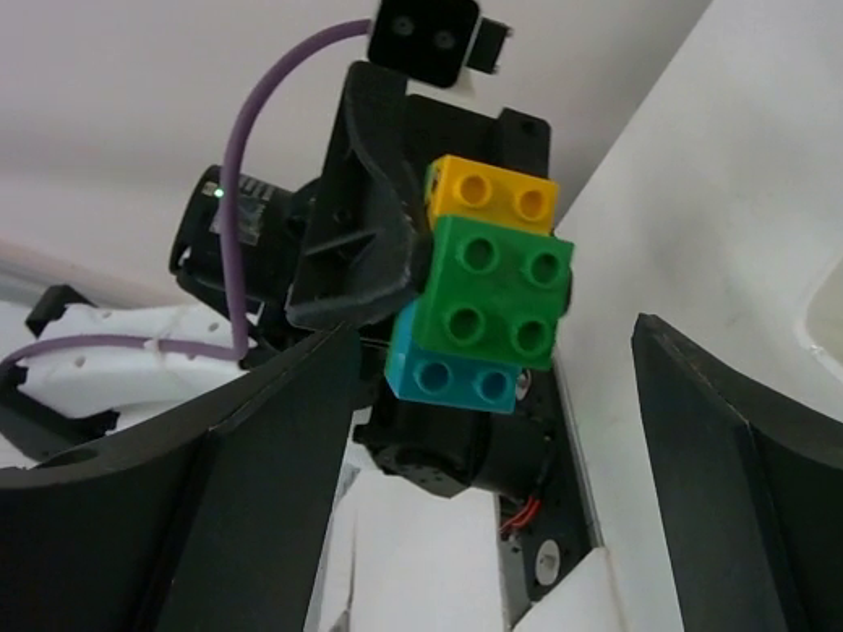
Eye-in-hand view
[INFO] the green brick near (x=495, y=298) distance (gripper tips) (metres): 0.01
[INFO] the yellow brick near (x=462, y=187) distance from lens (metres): 0.17
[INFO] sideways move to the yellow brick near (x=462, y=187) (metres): 0.01 left
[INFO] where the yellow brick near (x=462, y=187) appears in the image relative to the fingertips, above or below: above
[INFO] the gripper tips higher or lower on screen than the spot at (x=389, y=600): higher
